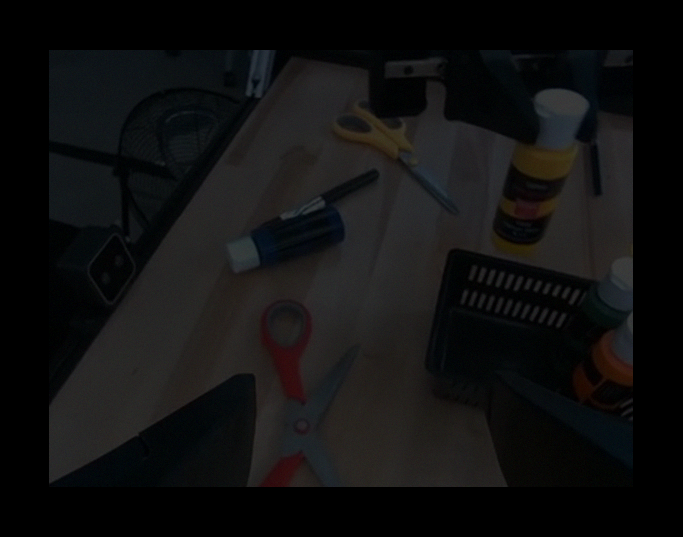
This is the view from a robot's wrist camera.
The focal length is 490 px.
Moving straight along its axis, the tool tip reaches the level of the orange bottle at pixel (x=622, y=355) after 15.5 cm.
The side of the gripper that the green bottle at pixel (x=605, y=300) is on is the right.
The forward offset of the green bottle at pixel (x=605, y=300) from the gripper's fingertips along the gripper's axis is 18.9 cm.
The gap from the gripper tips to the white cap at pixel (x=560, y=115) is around 21.1 cm.
